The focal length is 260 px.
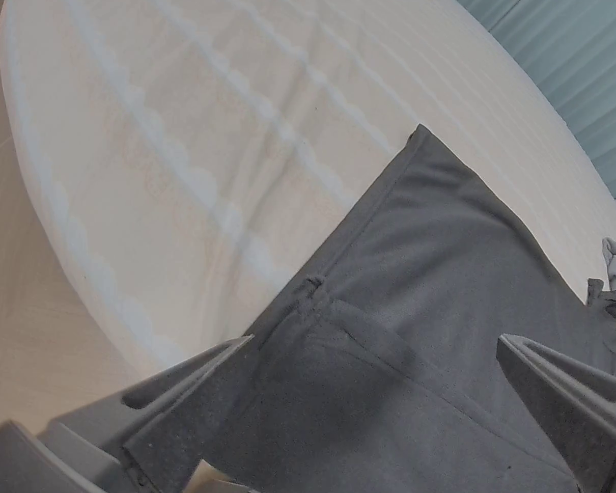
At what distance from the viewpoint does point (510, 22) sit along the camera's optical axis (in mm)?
796

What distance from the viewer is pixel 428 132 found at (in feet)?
0.743

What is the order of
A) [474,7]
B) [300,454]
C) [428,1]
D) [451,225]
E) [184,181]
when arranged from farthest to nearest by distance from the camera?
[474,7] → [428,1] → [451,225] → [184,181] → [300,454]

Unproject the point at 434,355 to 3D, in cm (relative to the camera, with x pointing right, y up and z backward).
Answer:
(8.5, -7.9, -16.6)

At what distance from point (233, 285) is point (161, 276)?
0.039m

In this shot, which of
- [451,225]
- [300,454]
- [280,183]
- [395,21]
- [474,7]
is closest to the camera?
[300,454]

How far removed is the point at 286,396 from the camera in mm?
135

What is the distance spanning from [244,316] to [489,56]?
0.874m

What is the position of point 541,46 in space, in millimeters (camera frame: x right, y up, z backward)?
(1144, 1028, -761)

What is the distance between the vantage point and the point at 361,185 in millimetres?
199

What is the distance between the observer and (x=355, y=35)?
0.899 ft

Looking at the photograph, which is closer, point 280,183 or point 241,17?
point 280,183

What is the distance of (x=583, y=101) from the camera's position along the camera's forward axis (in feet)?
2.512

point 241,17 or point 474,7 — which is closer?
point 241,17

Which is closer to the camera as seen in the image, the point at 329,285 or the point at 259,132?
the point at 329,285

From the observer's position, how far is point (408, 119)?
0.248m

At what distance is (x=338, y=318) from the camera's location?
156 millimetres

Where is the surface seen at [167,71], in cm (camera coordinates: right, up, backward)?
(-11.5, 12.6, -17.2)

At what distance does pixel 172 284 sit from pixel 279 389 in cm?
7.7

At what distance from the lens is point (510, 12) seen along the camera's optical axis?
0.760 meters

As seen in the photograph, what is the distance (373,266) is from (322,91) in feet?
0.537

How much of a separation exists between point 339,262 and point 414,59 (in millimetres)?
340

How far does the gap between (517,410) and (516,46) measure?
164.2 centimetres
